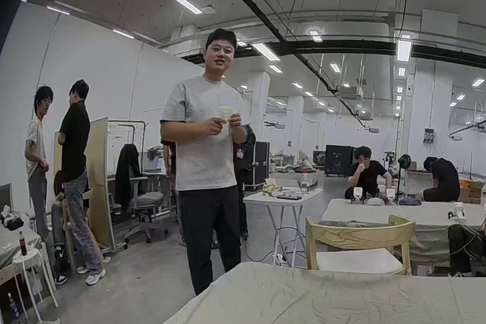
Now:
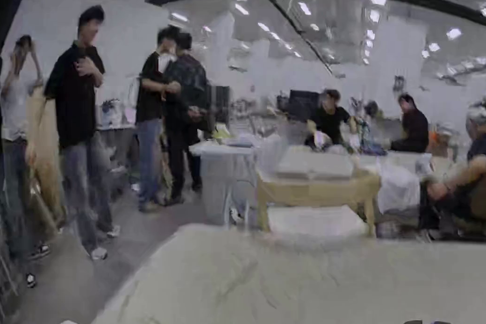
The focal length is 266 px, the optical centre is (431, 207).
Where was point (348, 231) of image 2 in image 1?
[387, 269]
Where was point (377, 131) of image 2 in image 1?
[412, 183]
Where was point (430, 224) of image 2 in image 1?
[462, 267]
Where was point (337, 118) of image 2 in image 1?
[373, 172]
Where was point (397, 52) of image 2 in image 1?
[426, 105]
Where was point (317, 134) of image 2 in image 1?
[355, 188]
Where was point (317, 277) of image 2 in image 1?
[360, 303]
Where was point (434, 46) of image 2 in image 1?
[461, 97]
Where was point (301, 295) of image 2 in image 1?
[347, 316]
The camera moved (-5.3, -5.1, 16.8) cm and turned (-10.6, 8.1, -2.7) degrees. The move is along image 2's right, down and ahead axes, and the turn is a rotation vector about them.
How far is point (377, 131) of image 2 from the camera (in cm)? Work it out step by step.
In image 1: (412, 183)
Lens distortion: small
Without the rotation = (412, 183) rotated by (10.6, -8.1, 2.7) degrees = (375, 129)
Parallax in x = 375 - 377 = -2 px, too small to triangulate
Estimated depth ≈ 603.3 cm
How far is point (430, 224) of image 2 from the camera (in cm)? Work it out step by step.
In image 1: (462, 267)
Lens distortion: small
Without the rotation = (462, 267) rotated by (10.6, -8.1, 2.7) degrees = (422, 217)
Parallax in x = 422 - 430 = -8 px, too small to triangulate
Estimated depth ≈ 212.6 cm
